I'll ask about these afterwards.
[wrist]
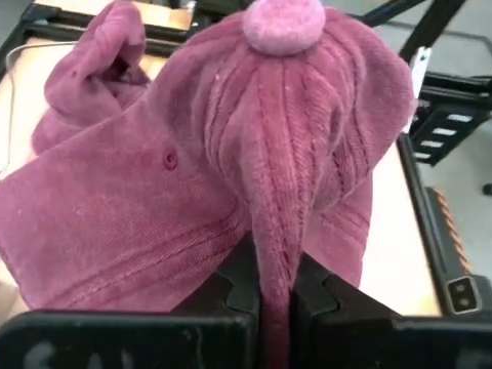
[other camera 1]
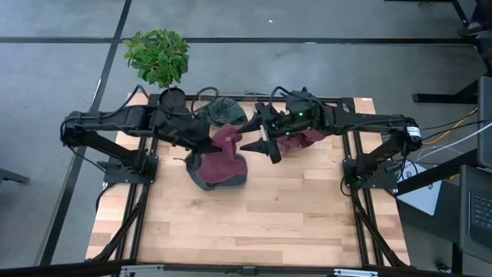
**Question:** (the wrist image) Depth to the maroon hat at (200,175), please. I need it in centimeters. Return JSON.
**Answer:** {"value_cm": 12.5}

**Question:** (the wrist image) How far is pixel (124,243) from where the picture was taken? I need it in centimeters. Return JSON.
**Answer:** {"value_cm": 13.0}

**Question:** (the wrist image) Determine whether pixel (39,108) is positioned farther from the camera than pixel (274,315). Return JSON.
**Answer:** {"value": true}

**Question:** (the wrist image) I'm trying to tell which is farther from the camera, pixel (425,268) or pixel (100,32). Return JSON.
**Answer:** {"value": "pixel (425,268)"}

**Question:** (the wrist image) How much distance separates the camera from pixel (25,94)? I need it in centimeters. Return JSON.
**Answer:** {"value_cm": 53.5}

